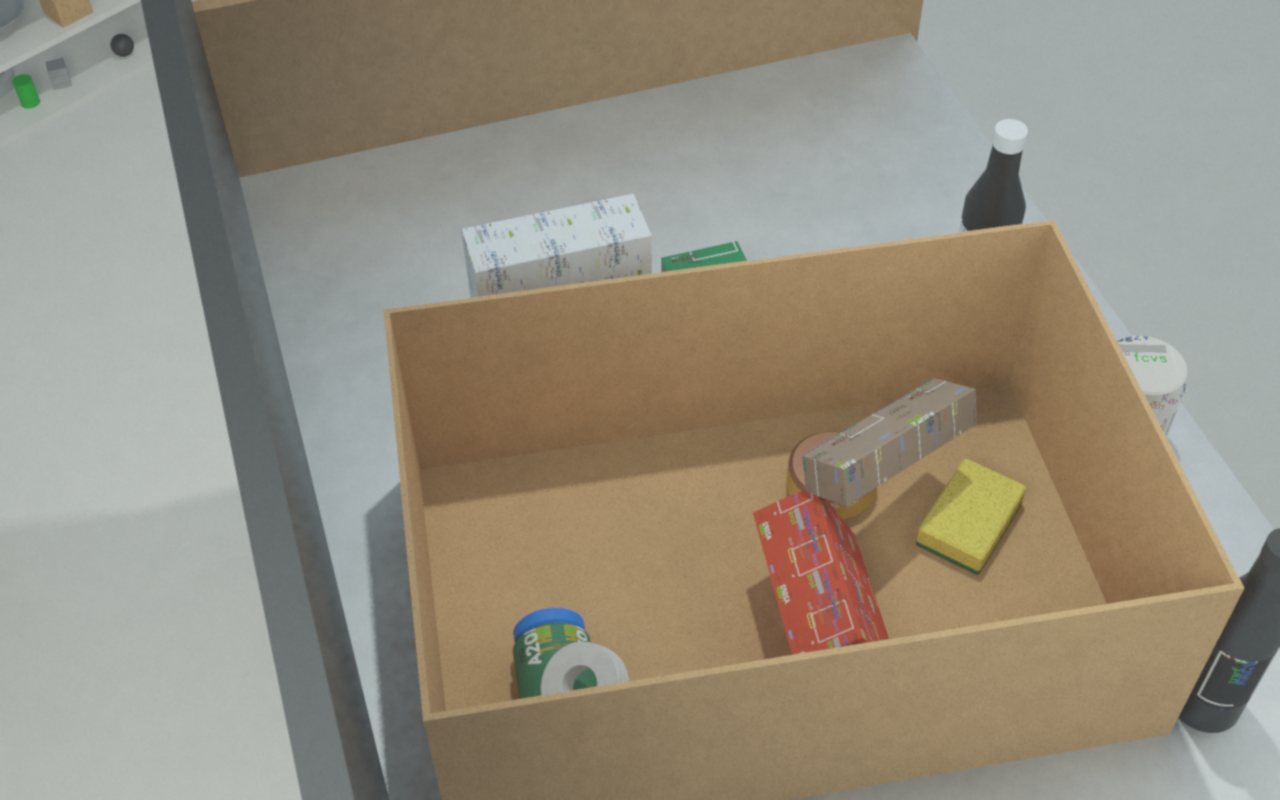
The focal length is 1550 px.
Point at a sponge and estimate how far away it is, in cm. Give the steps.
Position in the image: (971, 516)
Endpoints: (939, 496), (1002, 534)
Size in pixels = sqrt((1002 - 939)^2 + (534 - 496)^2) = 74 px
Real size ≈ 6.6 cm
Distance = focal length * real size / size in pixels = 1550 * 6.6 / 74 = 138.2 cm
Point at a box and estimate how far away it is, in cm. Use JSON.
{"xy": [818, 575], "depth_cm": 128.2}
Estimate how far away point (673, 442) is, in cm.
150.7
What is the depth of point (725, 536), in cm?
143.4
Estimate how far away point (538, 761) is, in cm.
114.2
